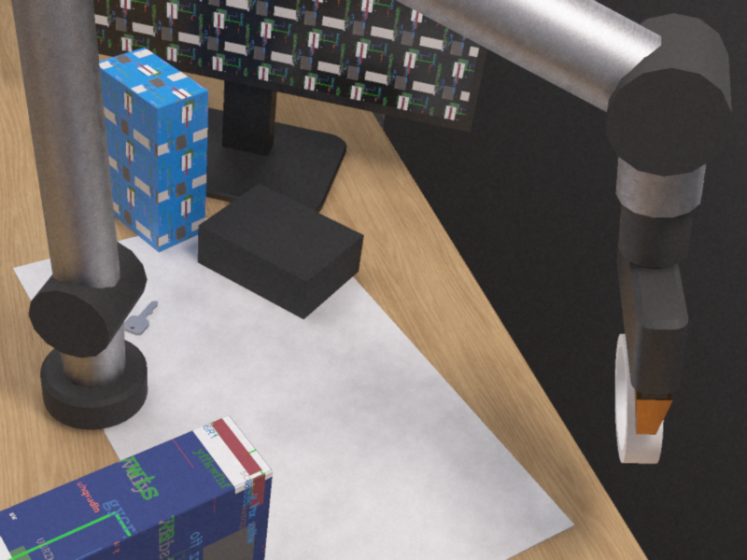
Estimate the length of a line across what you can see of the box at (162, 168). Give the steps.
True size ≈ 19.5 cm
Endpoints: (151, 52), (170, 247)
Size in pixels = √((170 - 151)² + (247 - 52)²) = 196 px
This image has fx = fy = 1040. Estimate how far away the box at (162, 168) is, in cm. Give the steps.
Distance from the camera = focal length · true size / size in pixels = 1040 · 19.5 / 196 = 103.5 cm
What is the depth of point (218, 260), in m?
1.04
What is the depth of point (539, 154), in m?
1.56
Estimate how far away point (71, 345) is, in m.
0.82
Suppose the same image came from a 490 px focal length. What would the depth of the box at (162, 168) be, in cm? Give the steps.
Distance from the camera = focal length · true size / size in pixels = 490 · 19.5 / 196 = 48.8 cm
